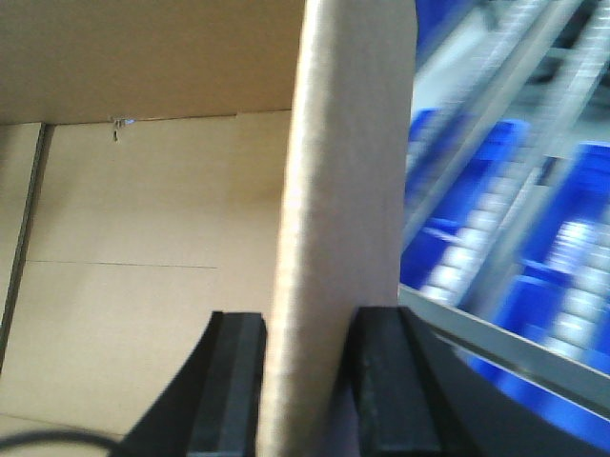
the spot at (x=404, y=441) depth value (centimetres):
7.1
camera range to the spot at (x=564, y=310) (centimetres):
50.8
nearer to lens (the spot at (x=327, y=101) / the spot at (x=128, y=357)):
spot at (x=327, y=101)
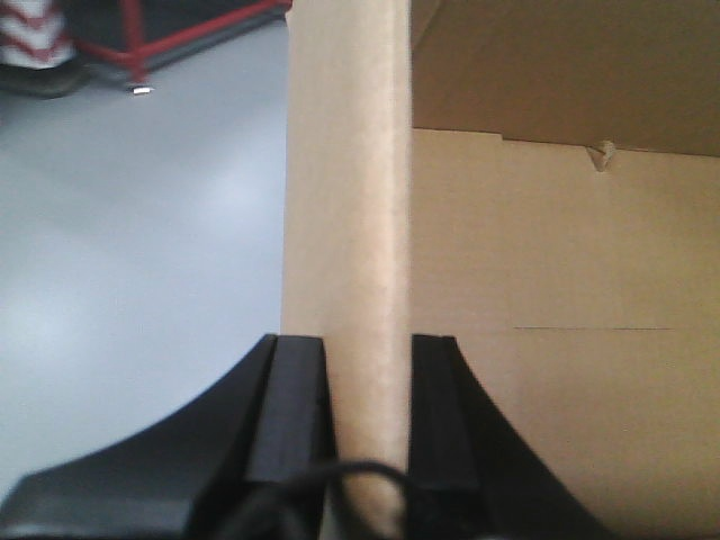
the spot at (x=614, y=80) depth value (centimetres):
31.1
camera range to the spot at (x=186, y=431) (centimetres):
7.7
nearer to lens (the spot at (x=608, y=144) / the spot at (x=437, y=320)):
spot at (x=437, y=320)
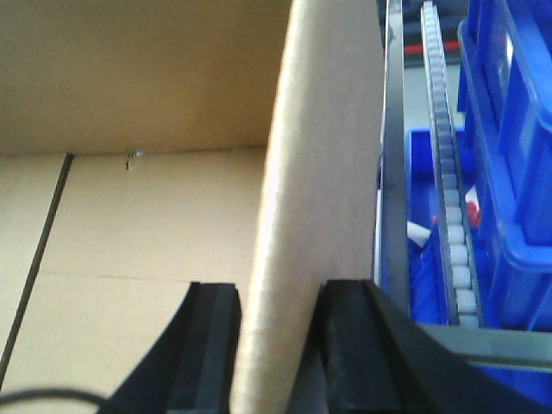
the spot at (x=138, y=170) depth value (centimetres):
39.0
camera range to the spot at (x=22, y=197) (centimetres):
40.7
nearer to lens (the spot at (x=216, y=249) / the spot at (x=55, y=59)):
spot at (x=55, y=59)
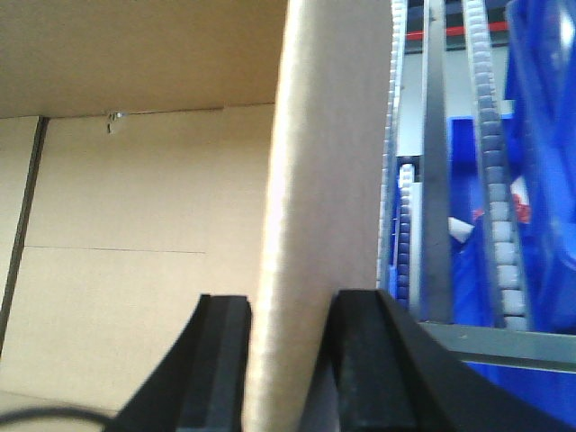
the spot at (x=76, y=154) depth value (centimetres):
41.4
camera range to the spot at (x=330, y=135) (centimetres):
10.9
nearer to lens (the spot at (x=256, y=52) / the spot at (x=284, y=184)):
spot at (x=284, y=184)
